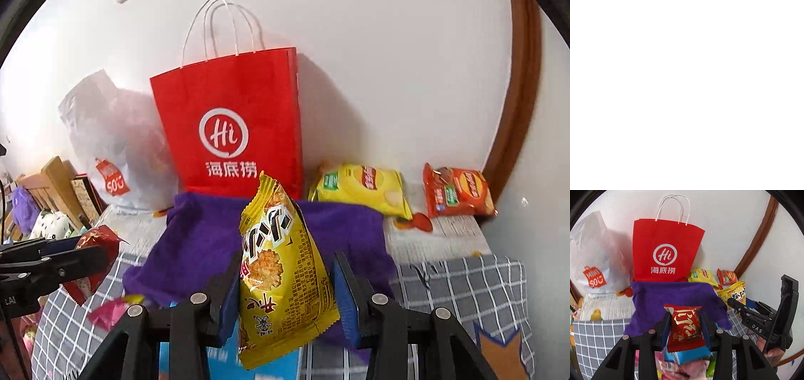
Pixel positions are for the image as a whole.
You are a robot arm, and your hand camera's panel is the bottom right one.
Is the red pack at <685, 326> farther from the camera than the point at <716, 224>?
1. No 2. Yes
-> 1
Is the point at <689, 342> farther from the camera than the point at <681, 280>?
1. No 2. Yes
-> 1
Is the point at <634, 339> farther from the camera than the point at <661, 224>?
1. No 2. Yes
-> 1
Is the point at <733, 317> farther from the camera than the point at <684, 319>?
1. Yes 2. No
-> 1
Measure the point at <661, 224> to the red pack at <685, 326>, straight line.
1. 0.561 metres 2. 0.264 metres 3. 1.195 metres 4. 2.543 metres
-> 2
Kindly provide the distance between the point at <689, 342> and the point at <684, 319>.
1. 0.013 metres 2. 0.029 metres
-> 2
What's the distance between the point at <634, 339> and the point at <716, 224>?
1. 0.487 metres 2. 0.288 metres
-> 1
